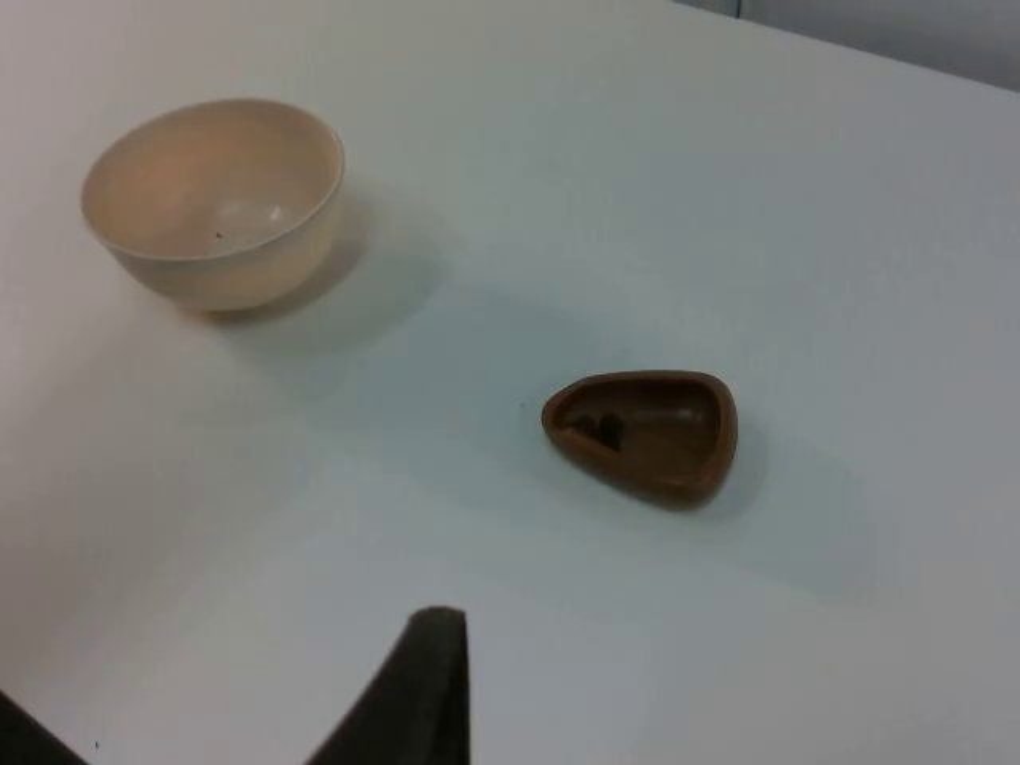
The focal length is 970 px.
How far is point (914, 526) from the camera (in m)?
0.447
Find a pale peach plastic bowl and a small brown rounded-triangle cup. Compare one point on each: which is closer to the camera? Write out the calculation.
Pale peach plastic bowl: pixel (214, 200), depth: about 61.0 cm
Small brown rounded-triangle cup: pixel (654, 431), depth: about 48.4 cm
Depths: 48.4 < 61.0
Closer to the camera: small brown rounded-triangle cup
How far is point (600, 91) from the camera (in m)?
0.698
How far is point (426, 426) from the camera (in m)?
0.504
